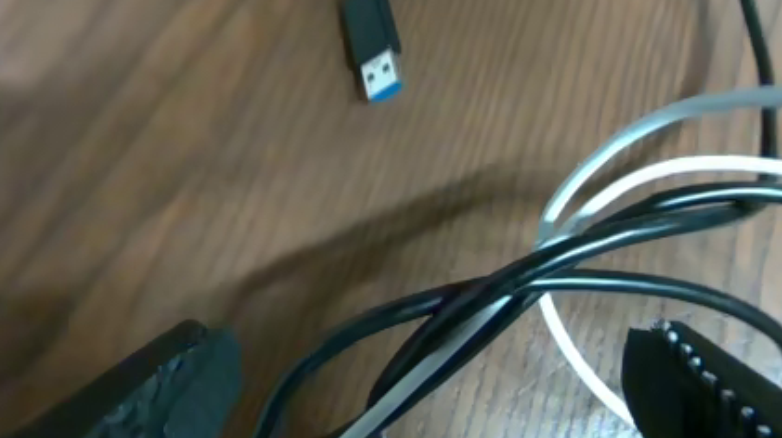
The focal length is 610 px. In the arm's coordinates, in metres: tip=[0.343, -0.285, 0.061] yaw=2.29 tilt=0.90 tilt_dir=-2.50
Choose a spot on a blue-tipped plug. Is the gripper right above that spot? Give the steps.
Blue-tipped plug: pixel (372, 45)
Where the gripper would land: (415, 372)
Error right in the picture ≈ -0.013 m
Error up in the picture ≈ 0.099 m
Picture right, in the arm's axes = (cos(yaw), sin(yaw)) = (cos(2.29), sin(2.29)) = (-0.659, 0.752)
Picture up, in the arm's axes = (-sin(yaw), cos(yaw)) = (-0.752, -0.659)
Move = error right * picture right + error up * picture up = -0.013 * (-0.659, 0.752) + 0.099 * (-0.752, -0.659) = (-0.066, -0.075) m
Goal = tip + move = (0.343, -0.285) + (-0.066, -0.075) = (0.277, -0.360) m
Distance to move = sqrt((-0.066)^2 + (-0.075)^2) = 0.100 m
Lined up (within 0.02 m)? 0.100 >= 0.02, so no
